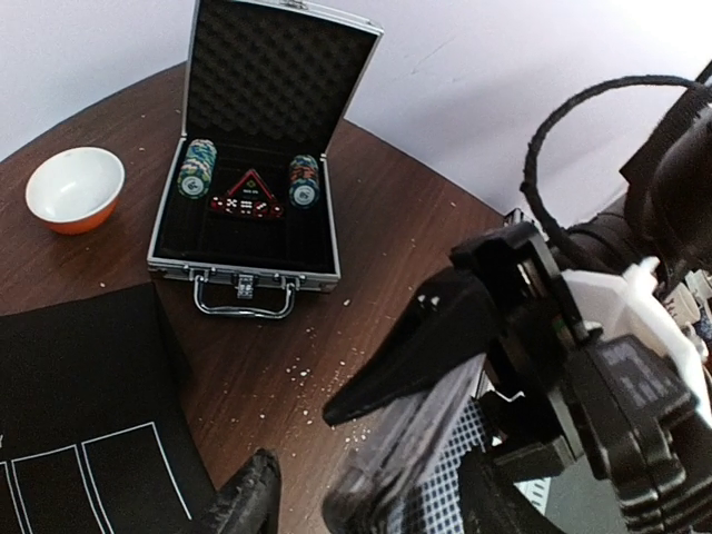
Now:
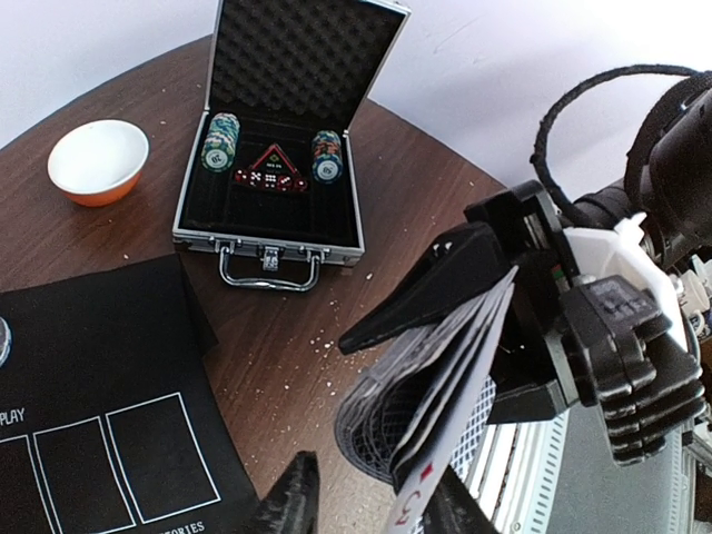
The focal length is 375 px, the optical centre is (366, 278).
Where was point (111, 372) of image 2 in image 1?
[87, 401]
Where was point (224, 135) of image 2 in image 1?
[200, 161]
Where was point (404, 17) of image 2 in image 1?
[376, 37]
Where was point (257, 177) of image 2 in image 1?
[233, 203]
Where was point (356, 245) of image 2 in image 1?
[332, 271]
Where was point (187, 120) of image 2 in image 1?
[165, 146]
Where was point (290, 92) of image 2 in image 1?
[267, 117]
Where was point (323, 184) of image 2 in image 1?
[299, 209]
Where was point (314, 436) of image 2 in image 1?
[290, 465]
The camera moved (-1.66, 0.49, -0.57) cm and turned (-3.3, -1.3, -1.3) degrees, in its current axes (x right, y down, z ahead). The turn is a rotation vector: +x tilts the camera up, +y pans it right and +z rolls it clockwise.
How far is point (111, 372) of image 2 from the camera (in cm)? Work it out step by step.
Same point in image 1: (87, 401)
Lens distortion: too large to triangulate
Depth ≈ 26.0 cm
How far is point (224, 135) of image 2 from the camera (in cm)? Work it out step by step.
Same point in image 1: (200, 161)
Lens distortion: too large to triangulate
Depth ≈ 40.7 cm
